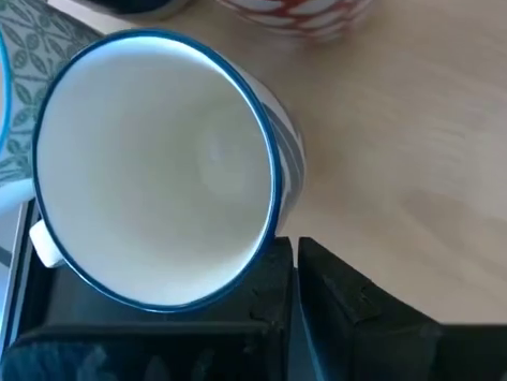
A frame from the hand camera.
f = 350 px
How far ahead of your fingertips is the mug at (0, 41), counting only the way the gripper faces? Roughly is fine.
0.02 m
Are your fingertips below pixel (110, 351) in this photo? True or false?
false
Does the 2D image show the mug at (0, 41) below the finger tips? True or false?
false
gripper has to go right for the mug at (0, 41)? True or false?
false
